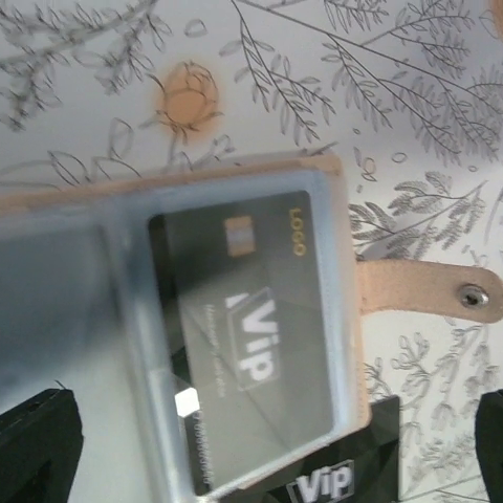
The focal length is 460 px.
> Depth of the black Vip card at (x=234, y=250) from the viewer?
about 134mm
